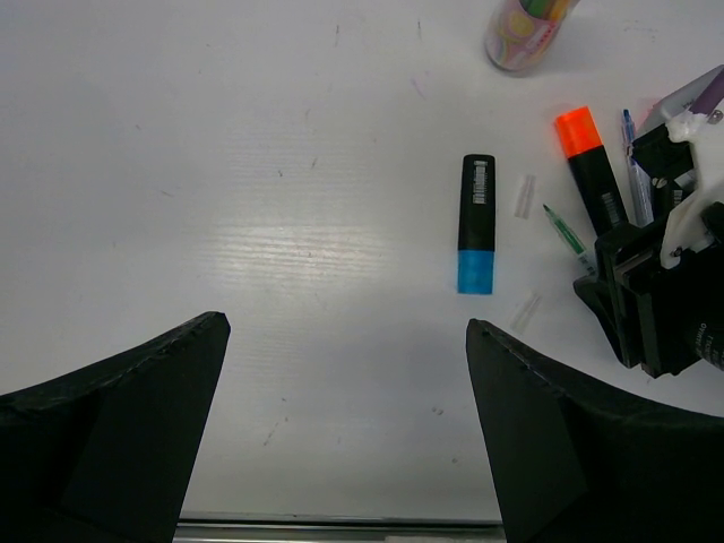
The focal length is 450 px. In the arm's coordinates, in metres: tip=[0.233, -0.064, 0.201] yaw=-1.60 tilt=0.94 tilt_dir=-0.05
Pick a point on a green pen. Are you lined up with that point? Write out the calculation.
Green pen: at (567, 234)
Going straight down, the gripper lands at: (349, 311)
Offset right in the picture ≈ 0.167 m
Offset up in the picture ≈ 0.060 m
Picture right, in the arm's axes = (cos(yaw), sin(yaw)) = (cos(-1.60), sin(-1.60)) = (-0.029, -1.000)
Picture up, in the arm's axes = (-sin(yaw), cos(yaw)) = (1.000, -0.029)
Move = offset right * picture right + offset up * picture up = 0.167 * (-0.029, -1.000) + 0.060 * (1.000, -0.029) = (0.055, -0.169) m
New position = tip + move = (0.233, -0.064) + (0.055, -0.169) = (0.288, -0.233) m
Distance to move = sqrt(0.055^2 + (-0.169)^2) = 0.178 m
Lined up (within 0.02 m)? 0.178 >= 0.02, so no
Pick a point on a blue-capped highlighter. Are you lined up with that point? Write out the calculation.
Blue-capped highlighter: at (476, 236)
Going straight down, the gripper lands at: (349, 311)
Offset right in the picture ≈ 0.093 m
Offset up in the picture ≈ 0.056 m
Picture right, in the arm's axes = (cos(yaw), sin(yaw)) = (cos(-1.60), sin(-1.60)) = (-0.029, -1.000)
Picture up, in the arm's axes = (-sin(yaw), cos(yaw)) = (1.000, -0.029)
Move = offset right * picture right + offset up * picture up = 0.093 * (-0.029, -1.000) + 0.056 * (1.000, -0.029) = (0.053, -0.095) m
New position = tip + move = (0.233, -0.064) + (0.053, -0.095) = (0.286, -0.159) m
Distance to move = sqrt(0.053^2 + (-0.095)^2) = 0.109 m
Lined up (within 0.02 m)? 0.109 >= 0.02, so no
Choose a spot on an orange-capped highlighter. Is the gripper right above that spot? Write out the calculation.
Orange-capped highlighter: at (579, 136)
Going straight down, the gripper lands at: (349, 311)
Offset right in the picture ≈ 0.170 m
Offset up in the picture ≈ 0.131 m
Picture right, in the arm's axes = (cos(yaw), sin(yaw)) = (cos(-1.60), sin(-1.60)) = (-0.029, -1.000)
Picture up, in the arm's axes = (-sin(yaw), cos(yaw)) = (1.000, -0.029)
Move = offset right * picture right + offset up * picture up = 0.170 * (-0.029, -1.000) + 0.131 * (1.000, -0.029) = (0.126, -0.174) m
New position = tip + move = (0.233, -0.064) + (0.126, -0.174) = (0.359, -0.238) m
Distance to move = sqrt(0.126^2 + (-0.174)^2) = 0.215 m
Lined up (within 0.02 m)? 0.215 >= 0.02, so no
